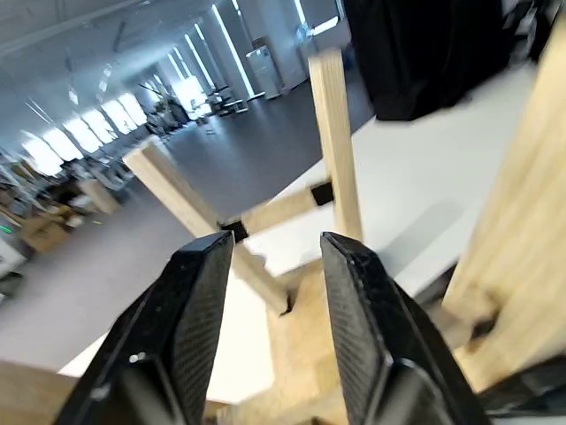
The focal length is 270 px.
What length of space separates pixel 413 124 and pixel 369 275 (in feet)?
2.162

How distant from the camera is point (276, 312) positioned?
314 mm

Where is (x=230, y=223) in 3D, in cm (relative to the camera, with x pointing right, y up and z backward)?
(-5.1, 0.3, -25.3)

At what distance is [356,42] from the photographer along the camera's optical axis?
1.950 ft

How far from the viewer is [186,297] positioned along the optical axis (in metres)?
0.060

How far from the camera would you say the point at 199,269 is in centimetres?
6.8

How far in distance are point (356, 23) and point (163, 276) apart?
0.687 metres

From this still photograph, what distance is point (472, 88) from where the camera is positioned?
0.633 m

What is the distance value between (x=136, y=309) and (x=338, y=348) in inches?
2.19

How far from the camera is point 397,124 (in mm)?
649

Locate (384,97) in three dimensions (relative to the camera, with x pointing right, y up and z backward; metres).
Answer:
(0.236, 0.304, -0.632)

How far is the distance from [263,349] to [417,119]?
603 millimetres

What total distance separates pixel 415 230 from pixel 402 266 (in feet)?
0.216

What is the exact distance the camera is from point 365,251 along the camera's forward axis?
0.244ft

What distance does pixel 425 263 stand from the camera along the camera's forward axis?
303mm

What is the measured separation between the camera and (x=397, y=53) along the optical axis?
538 millimetres

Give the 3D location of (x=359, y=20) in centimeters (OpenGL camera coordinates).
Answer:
(15.5, 42.3, -55.1)
